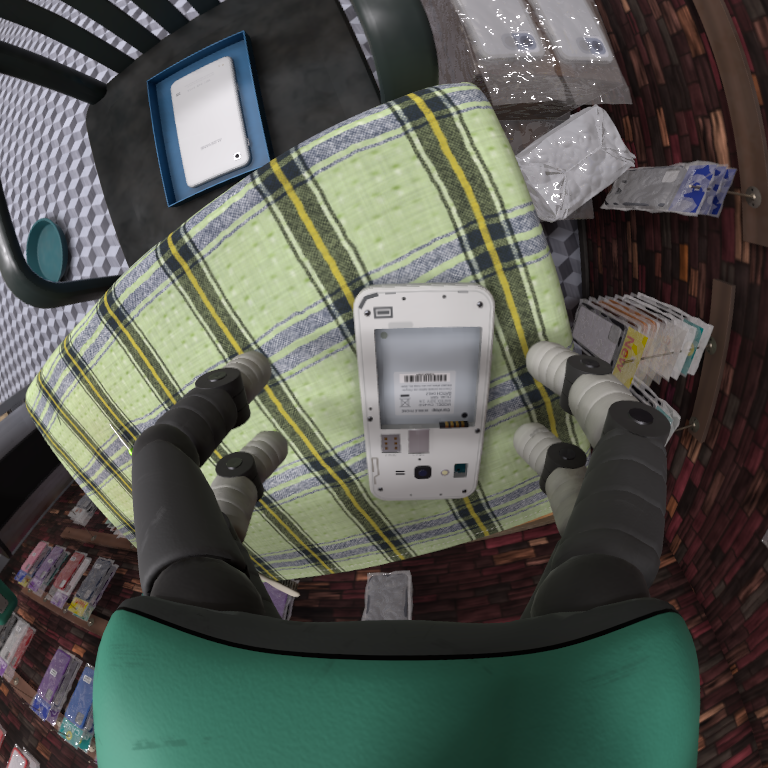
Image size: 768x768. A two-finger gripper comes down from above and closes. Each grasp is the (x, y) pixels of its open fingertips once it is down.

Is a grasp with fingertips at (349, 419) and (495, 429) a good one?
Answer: Yes

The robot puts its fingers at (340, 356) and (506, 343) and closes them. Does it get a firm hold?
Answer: Yes

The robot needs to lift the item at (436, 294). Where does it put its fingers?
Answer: [[344, 407], [503, 402]]

